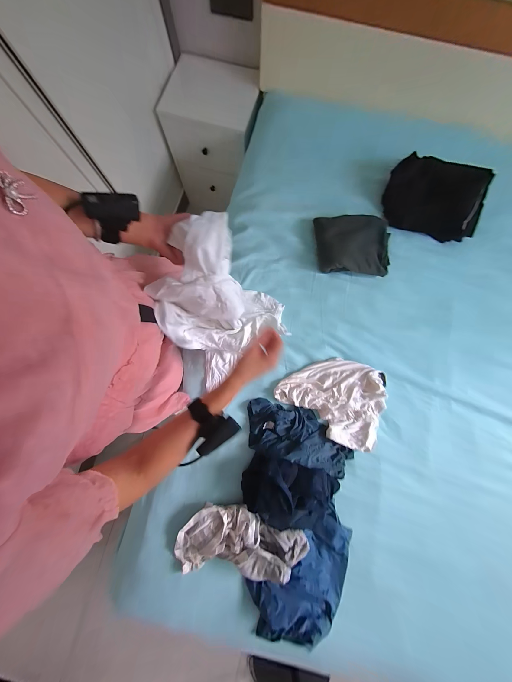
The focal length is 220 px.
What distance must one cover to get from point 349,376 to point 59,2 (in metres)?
1.433

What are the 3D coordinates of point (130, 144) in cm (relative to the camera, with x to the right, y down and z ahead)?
(-57.5, -89.9, 99.6)

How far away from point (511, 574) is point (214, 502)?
915 mm

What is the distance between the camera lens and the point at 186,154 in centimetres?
102.4

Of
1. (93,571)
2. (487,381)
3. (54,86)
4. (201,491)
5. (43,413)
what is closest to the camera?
(43,413)

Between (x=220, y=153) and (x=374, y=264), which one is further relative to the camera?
(x=220, y=153)

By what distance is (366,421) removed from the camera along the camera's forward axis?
672 mm

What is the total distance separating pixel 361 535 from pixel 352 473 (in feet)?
0.524

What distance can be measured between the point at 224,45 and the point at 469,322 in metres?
1.438

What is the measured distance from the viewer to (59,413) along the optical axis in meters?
0.139

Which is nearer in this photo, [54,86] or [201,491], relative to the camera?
[201,491]

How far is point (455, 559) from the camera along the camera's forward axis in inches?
25.89

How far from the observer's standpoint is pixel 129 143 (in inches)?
38.96

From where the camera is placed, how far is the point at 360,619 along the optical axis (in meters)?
0.723

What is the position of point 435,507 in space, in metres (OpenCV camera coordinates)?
(0.545, 0.508, 0.663)

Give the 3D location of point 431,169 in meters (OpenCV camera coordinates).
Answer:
(0.624, -0.609, 0.774)

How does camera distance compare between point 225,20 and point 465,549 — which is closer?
point 465,549

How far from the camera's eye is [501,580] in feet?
2.137

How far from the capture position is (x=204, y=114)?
85.5 cm

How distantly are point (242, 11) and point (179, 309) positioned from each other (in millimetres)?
1149

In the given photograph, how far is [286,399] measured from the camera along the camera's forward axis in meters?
0.685

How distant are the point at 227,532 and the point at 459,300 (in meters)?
1.091

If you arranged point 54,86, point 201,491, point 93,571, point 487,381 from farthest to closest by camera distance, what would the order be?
point 93,571 > point 54,86 > point 487,381 > point 201,491
